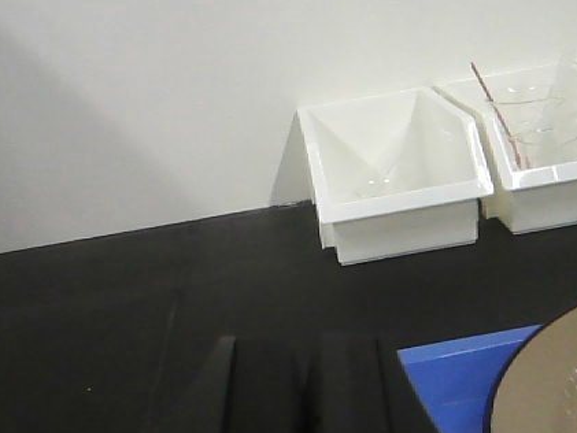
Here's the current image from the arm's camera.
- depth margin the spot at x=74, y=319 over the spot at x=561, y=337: 24.2 centimetres
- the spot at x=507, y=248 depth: 60.1 centimetres
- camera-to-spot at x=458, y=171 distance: 63.8 centimetres
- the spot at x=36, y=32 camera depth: 73.6 centimetres
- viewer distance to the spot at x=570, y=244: 58.6 centimetres
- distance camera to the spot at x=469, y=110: 63.7 centimetres
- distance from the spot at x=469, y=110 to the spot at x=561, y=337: 30.7 centimetres
